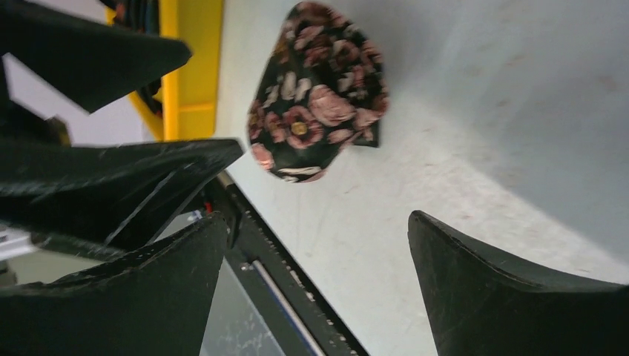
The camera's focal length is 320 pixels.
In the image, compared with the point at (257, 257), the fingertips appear higher.
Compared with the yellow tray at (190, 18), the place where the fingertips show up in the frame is lower.
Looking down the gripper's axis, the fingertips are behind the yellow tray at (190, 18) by 225 mm.
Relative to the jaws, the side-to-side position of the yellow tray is 118 mm left.
